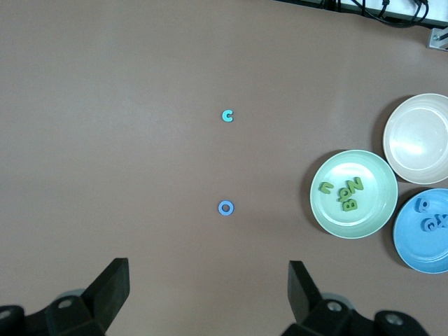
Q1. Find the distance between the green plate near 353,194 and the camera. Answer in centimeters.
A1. 60.9

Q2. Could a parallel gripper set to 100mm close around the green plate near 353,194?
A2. no

